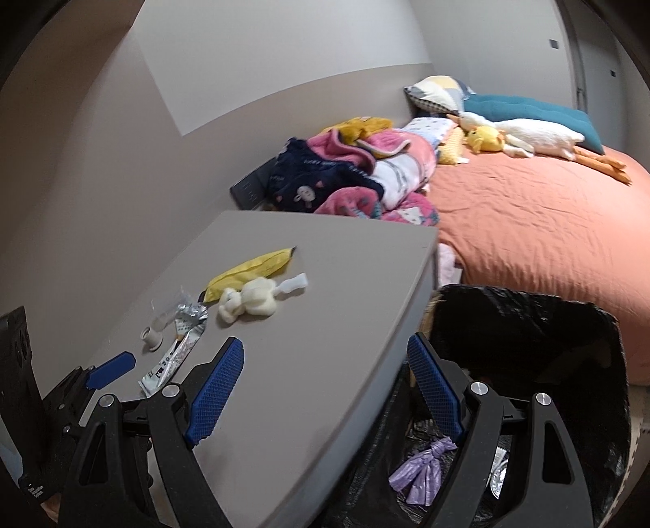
- In this picture, how far from the camera is the purple wad seen at (423, 471)?
1: 2.4 inches
2: 11.7 inches
3: 25.7 inches
4: 5.3 inches
- 2
- So how far away from us is point (397, 64) in this picture?
1: 44.2 inches
2: 190.2 inches
3: 91.7 inches
- 1
- What is the Euclidean distance between the purple wad seen at (423, 471) and point (165, 197)?
1: 111.8 inches
2: 56.8 inches
3: 219.9 inches
4: 28.9 inches
- 4
- Could you estimate how far point (466, 255) is from the camera?
1: 24.0 inches
2: 15.4 inches
- 1
- What depth does the camera see point (250, 153) at?
1: 23.3 inches
2: 14.1 inches
- 1
- how far away is point (254, 68) from the camera in this shot
1: 42.3 inches
2: 19.9 inches
- 2
- Which of point (449, 235) and point (165, 197) is the camera farther from?
1: point (449, 235)
2: point (165, 197)
- 1
